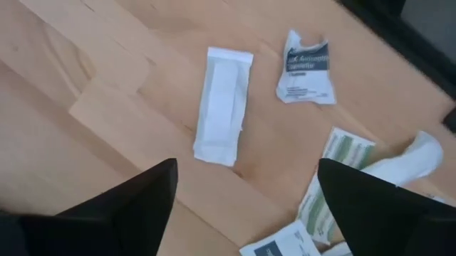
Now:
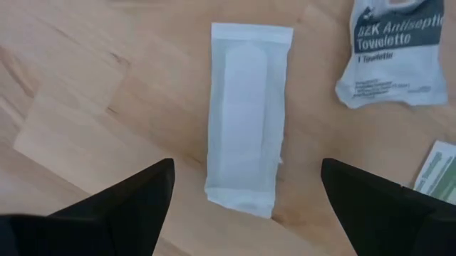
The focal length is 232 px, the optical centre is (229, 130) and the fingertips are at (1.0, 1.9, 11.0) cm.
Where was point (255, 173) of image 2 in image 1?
[225, 136]
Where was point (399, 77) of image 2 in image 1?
[310, 86]
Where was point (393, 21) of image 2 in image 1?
[304, 56]
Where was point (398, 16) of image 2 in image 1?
[308, 54]
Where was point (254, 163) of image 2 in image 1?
[225, 130]
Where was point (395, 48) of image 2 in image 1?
[306, 70]
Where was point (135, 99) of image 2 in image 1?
[156, 87]
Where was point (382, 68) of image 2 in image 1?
[301, 81]
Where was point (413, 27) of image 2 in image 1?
[314, 60]
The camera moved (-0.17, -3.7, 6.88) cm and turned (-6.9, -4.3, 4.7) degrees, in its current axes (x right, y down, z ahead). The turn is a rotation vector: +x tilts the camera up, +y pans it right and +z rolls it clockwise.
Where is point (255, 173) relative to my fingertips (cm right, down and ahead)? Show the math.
In image 1: (225, 136)
Lens distortion: small
Corrected for the turn = (225, 136) rotated by (6.9, 4.3, -4.7) degrees = (242, 108)
Disparity in y = 108 − 173 = -65 px
Pixels from centre = 108 − 130 = -22 px
Depth = (focal length × move down − pixels from centre × move ahead) ÷ disparity = (232 × (-3.7) − (-22) × 6.88) ÷ (-65) = (-858.4 − (-151.36)) ÷ (-65) = -707.04 ÷ (-65) = 10.9 cm
Right of the camera = (x − centre x) × depth ÷ focal length = (255 − 229) × 10.9 ÷ 232 = 1.2 cm
Down from the camera = (y − centre y) × depth ÷ focal length = (173 − 130) × 10.9 ÷ 232 = 2.0 cm
Offset = (right, down, depth) − fingertips = (1.2, 2.0, 10.9) − (1.0, 1.9, 11.0) = (0.2, 0.1, -0.1) cm
Is that point where the fingertips would close? yes
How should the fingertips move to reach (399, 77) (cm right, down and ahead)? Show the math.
In image 1: (310, 86)
Lens distortion: small
Corrected for the turn = (310, 86) rotated by (6.9, 4.3, -4.7) degrees = (328, 47)
Disparity in x = 328 − 399 = -71 px
Pixels from centre = 328 − 229 = 99 px
Depth = (focal length × move right − pixels from centre × move ahead) ÷ disparity = (232 × (-0.17) − 99 × 6.88) ÷ (-71) = (-39.44 − 681.12) ÷ (-71) = -720.56 ÷ (-71) = 10.1 cm
Right of the camera = (x − centre x) × depth ÷ focal length = (399 − 229) × 10.1 ÷ 232 = 7.4 cm
Down from the camera = (y − centre y) × depth ÷ focal length = (77 − 130) × 10.1 ÷ 232 = -2.3 cm
Offset = (right, down, depth) − fingertips = (7.4, -2.3, 10.1) − (1.0, 1.9, 11.0) = (6.4, -4.2, -0.9) cm
Is that point where the fingertips would close? no
